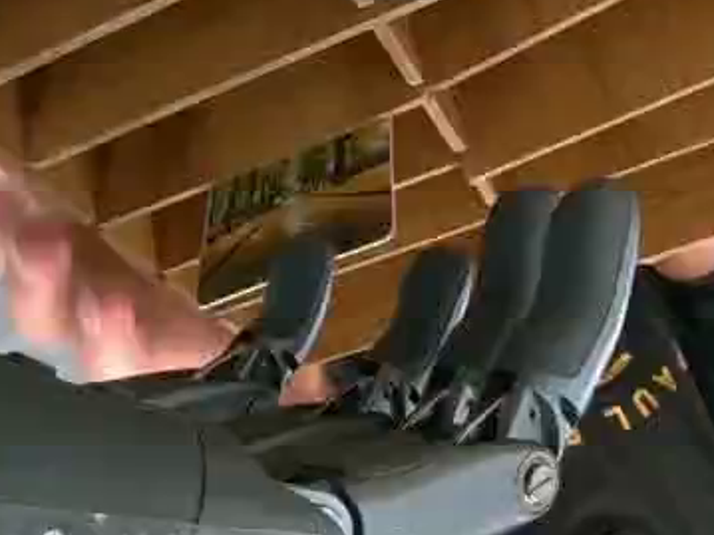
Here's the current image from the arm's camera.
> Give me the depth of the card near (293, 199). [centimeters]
21.0
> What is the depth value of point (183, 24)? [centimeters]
20.0
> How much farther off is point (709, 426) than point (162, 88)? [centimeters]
59.0
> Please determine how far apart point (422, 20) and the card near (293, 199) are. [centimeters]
5.2
